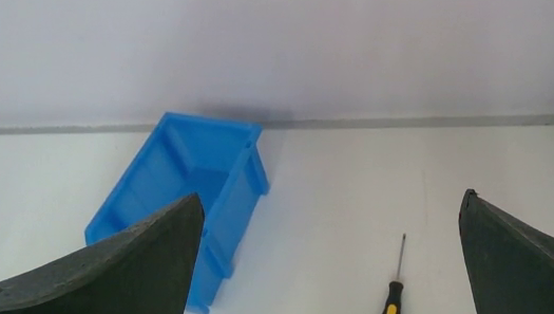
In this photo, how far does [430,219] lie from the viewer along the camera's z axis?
0.61 m

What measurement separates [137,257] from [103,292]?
0.01 m

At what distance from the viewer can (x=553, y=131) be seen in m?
0.66

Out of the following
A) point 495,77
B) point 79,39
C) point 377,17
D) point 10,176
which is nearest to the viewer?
point 377,17

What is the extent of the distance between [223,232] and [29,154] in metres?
0.46

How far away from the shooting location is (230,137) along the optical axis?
65.8cm

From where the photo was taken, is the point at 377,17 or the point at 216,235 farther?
the point at 377,17

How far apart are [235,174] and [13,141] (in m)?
0.52

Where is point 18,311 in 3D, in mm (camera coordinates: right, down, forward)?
(-35, 21, 67)

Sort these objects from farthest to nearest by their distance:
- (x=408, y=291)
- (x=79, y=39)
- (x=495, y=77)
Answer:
(x=79, y=39)
(x=495, y=77)
(x=408, y=291)

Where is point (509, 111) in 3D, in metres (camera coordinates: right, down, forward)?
(0.376, -0.073, 0.695)

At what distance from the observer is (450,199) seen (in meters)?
0.62

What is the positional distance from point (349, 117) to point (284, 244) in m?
0.25

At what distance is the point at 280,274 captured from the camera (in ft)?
1.97

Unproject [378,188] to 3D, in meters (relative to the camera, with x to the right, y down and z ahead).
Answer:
(0.149, 0.047, 0.656)

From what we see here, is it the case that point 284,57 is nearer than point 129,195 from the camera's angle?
No

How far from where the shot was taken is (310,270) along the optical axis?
1.956ft

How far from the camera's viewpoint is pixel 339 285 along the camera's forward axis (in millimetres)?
574

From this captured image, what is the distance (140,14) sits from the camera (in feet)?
2.19

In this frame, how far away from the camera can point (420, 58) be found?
2.115 ft

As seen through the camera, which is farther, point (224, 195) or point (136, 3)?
point (136, 3)

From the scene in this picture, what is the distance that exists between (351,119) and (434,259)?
0.28 m

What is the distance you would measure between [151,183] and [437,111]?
0.45m
